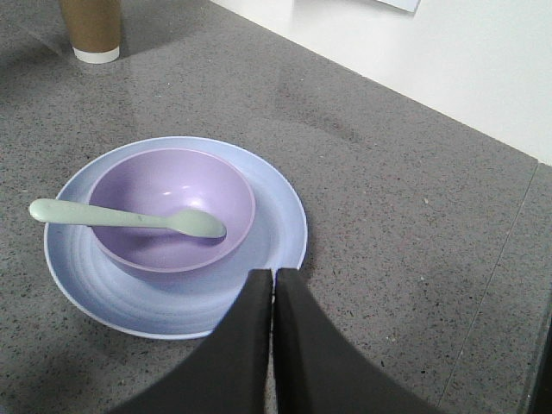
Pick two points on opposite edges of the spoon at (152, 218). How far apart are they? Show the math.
Actual span ≈ 15.3 cm
Endpoints: (29, 207), (223, 225)
Span in pixels = √((223 − 29)² + (225 − 207)²) = 195 px
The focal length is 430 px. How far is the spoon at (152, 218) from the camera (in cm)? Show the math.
Depth = focal length × actual span / span in pixels = 430 × 15.3 / 195 = 33.7 cm
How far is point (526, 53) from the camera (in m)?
0.52
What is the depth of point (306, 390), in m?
0.06
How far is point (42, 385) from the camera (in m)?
0.29
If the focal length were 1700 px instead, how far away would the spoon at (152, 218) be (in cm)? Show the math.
Depth = focal length × actual span / span in pixels = 1700 × 15.3 / 195 = 133.4 cm
